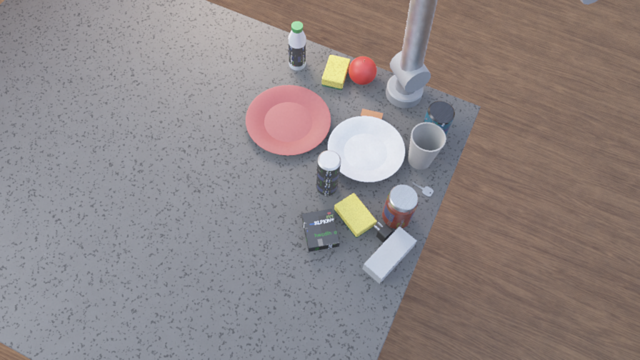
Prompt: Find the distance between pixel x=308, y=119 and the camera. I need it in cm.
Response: 140 cm

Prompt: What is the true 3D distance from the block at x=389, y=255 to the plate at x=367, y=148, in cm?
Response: 30 cm

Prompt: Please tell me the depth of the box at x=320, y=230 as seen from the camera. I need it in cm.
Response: 123 cm

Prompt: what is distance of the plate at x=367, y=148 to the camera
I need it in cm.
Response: 136 cm

